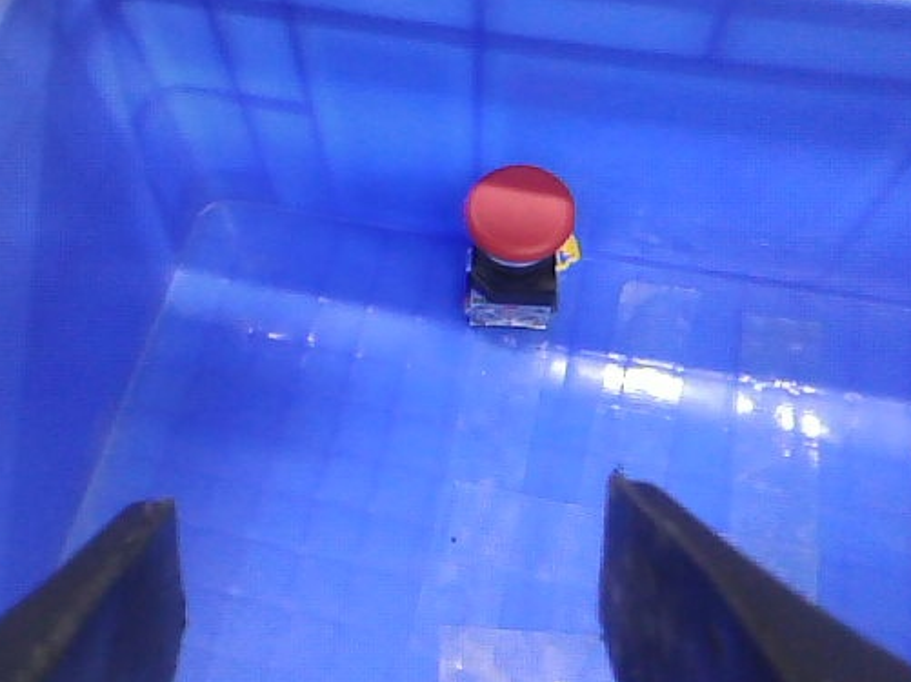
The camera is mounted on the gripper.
How far across, left or right, is the crate near (142, 251) from the jaws (mm)? Answer in a sentence. For the fingers to line up with the crate near (142, 251), the hand should shift 96 millimetres to the left.
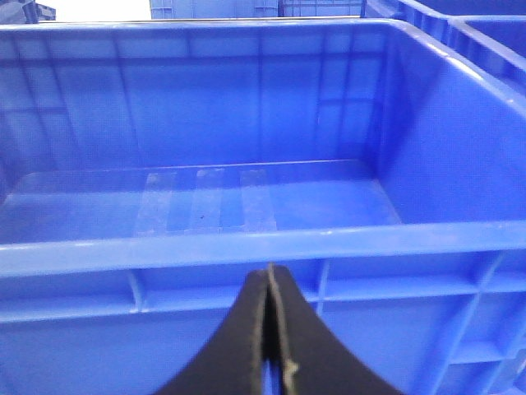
How far across, left or right, is the crate near (177, 156) from the jaws (mm)? Answer in a sentence. For the fingers to line up with the crate near (177, 156), the hand should shift 95 millimetres to the left.
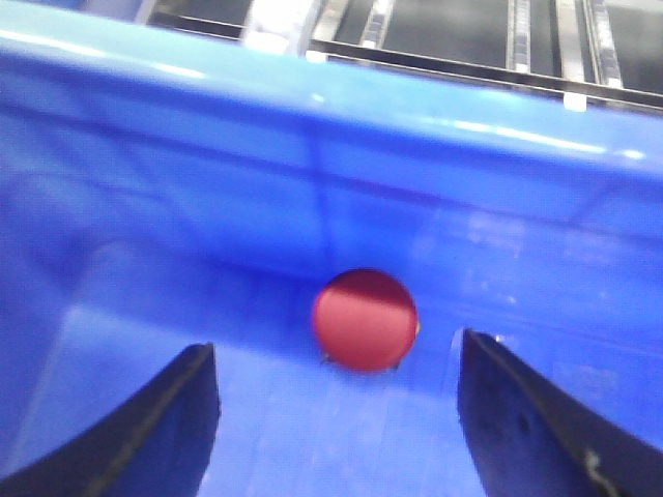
How far across, left or right, is the red button from the jaws (mm)? Answer in a sentence. For the fingers to line up with the red button, the hand should shift 11 millimetres to the right.
